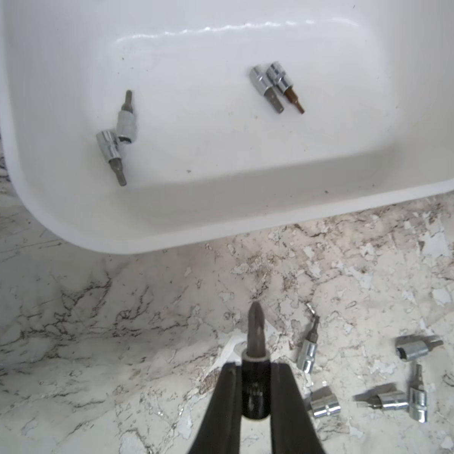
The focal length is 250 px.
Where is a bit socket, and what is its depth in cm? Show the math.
Pixel: (258, 78)
Endpoints: (251, 69), (283, 110)
Span in the image = sqrt((283 - 251)^2 + (110 - 69)^2) = 52 px
Physical span: about 3.7 cm
Depth = focal length * physical span / span in the image = 250 * 3.7 / 52 = 17.8 cm
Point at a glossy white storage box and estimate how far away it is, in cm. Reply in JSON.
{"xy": [230, 167], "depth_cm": 18.0}
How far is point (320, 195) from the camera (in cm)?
18.6
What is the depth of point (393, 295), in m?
0.187
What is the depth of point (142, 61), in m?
0.179
